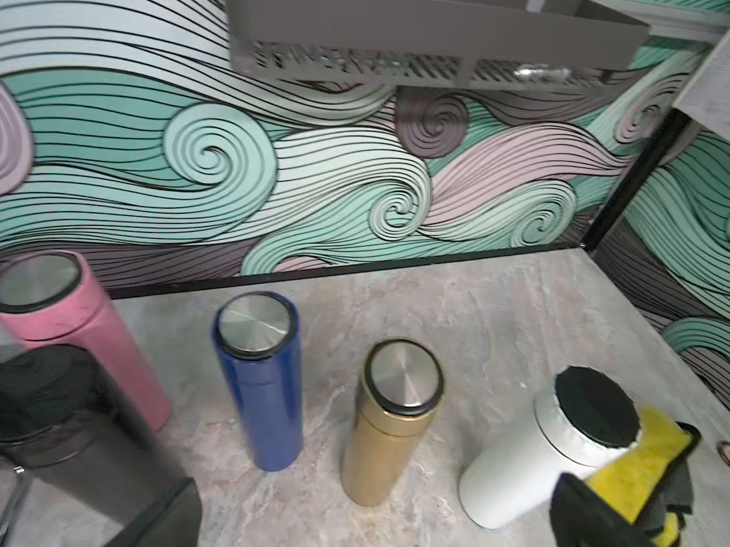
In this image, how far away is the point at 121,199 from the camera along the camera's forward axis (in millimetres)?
484

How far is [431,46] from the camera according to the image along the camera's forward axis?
294 millimetres

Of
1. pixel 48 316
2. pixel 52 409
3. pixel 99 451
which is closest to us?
pixel 52 409

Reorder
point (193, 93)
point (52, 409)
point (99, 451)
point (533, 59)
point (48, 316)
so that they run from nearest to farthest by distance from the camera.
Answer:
point (52, 409)
point (99, 451)
point (48, 316)
point (533, 59)
point (193, 93)

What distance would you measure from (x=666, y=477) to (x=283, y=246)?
23.42 inches

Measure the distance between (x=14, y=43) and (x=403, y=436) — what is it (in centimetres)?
49.9

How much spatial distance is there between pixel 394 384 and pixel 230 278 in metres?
0.449

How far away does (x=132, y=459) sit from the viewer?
0.266 m

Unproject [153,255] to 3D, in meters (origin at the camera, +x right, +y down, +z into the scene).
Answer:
(-0.327, -0.024, 0.552)

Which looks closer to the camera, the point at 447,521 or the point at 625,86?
the point at 447,521

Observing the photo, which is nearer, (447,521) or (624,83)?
(447,521)

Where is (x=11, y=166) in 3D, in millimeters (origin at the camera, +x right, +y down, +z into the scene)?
(-412, -117, 424)

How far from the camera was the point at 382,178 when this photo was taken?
1.871 feet

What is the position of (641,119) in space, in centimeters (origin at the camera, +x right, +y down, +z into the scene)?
(50.1, -26.1, 62.2)

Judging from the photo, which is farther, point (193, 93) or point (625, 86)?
point (625, 86)

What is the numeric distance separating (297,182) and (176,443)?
361 mm

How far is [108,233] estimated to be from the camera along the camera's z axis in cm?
50.9

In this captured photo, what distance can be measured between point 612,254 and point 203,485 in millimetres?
846

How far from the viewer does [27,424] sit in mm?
198

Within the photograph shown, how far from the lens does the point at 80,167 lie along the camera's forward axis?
1.462 feet

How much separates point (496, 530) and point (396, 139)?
49.7cm

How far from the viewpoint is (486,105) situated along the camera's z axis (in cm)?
53.1

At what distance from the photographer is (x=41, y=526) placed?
345 millimetres
